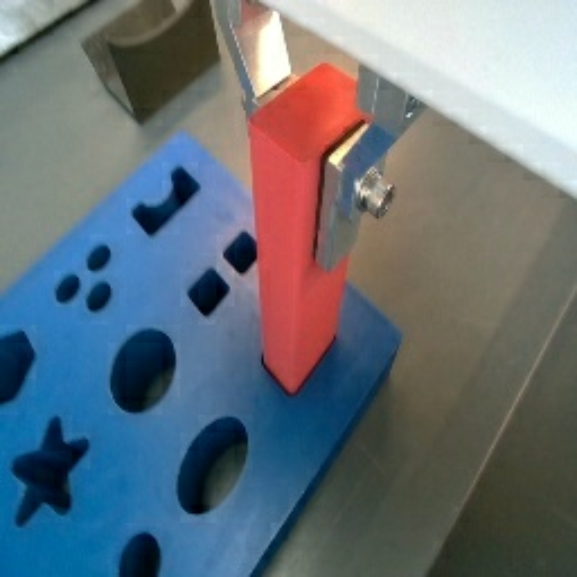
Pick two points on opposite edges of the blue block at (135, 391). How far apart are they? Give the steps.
Real size ≈ 22.8 cm
Opposite edges: (19, 284), (283, 529)
Size in the image = √((283 − 19)² + (529 − 284)²) = 360 px
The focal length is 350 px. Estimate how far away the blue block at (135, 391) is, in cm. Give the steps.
Depth = focal length × real size / size in the image = 350 × 22.8 / 360 = 22.2 cm
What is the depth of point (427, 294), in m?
0.28
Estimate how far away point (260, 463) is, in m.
0.19
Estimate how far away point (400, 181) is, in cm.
32.6
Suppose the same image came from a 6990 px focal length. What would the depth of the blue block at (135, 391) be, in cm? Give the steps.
Depth = focal length × real size / size in the image = 6990 × 22.8 / 360 = 442.7 cm
